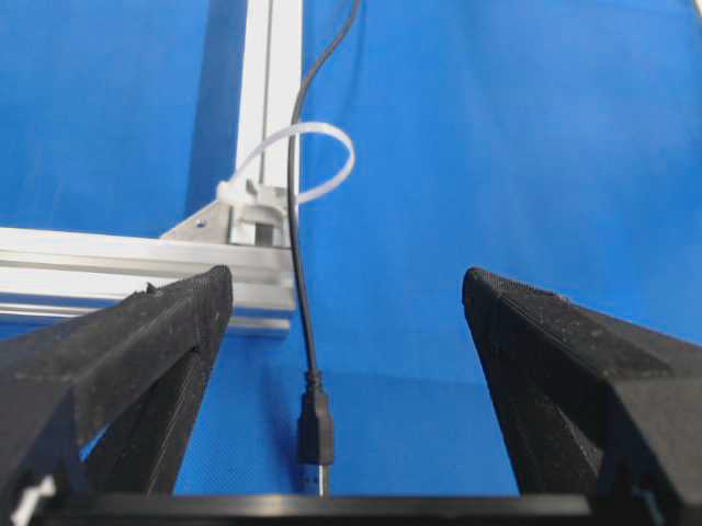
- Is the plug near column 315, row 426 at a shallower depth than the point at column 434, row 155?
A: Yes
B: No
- A: Yes
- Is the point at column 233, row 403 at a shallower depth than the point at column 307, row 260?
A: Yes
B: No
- A: Yes
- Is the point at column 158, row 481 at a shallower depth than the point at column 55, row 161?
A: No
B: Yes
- B: Yes
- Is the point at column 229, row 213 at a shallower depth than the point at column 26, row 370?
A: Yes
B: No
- B: No
